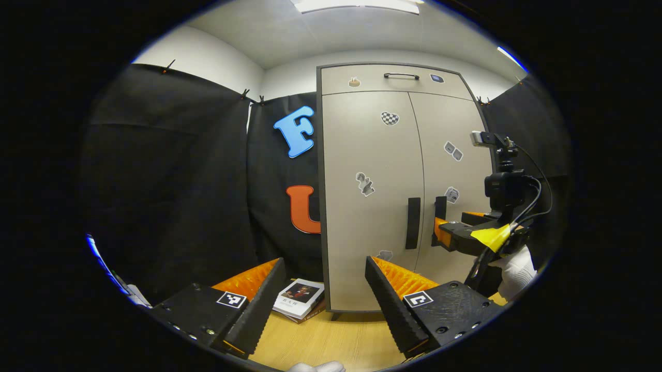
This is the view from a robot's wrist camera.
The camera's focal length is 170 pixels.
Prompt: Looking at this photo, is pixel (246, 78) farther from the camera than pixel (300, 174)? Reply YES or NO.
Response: YES.

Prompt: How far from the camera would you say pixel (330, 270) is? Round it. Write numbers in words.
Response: Seventeen inches.

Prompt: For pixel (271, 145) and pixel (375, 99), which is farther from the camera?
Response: Pixel (271, 145).

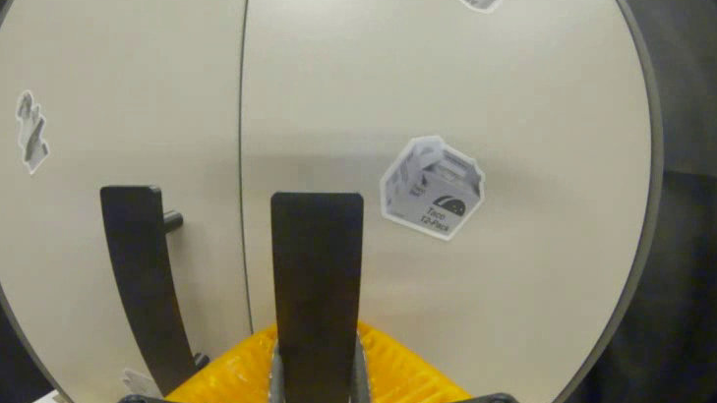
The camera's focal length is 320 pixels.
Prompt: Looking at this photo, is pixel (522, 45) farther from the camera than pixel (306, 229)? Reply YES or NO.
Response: YES.

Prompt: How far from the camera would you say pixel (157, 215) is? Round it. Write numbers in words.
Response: Four inches.

